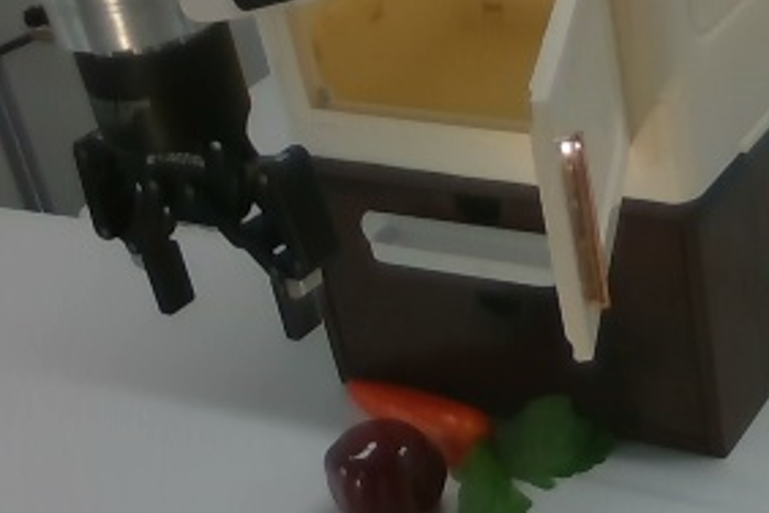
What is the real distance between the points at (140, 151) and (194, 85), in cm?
4.3
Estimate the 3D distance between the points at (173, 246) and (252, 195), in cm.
8.6
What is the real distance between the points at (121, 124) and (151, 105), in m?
0.021
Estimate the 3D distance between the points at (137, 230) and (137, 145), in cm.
8.7
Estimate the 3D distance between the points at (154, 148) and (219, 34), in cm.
6.5
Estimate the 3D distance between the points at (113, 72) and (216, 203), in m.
0.083
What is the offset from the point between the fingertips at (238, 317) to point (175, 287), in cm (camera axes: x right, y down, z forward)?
-3.8, -1.7, 1.6
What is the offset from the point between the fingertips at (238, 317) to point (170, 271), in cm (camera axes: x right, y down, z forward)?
-4.0, -2.6, 1.0
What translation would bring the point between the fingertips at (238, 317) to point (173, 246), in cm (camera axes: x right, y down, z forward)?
-3.8, -3.9, 0.9
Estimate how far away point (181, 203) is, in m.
0.852
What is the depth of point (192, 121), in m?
0.802
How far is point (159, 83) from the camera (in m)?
0.788
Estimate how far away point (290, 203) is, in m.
0.815
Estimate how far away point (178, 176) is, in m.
0.841
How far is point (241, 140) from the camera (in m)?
0.825
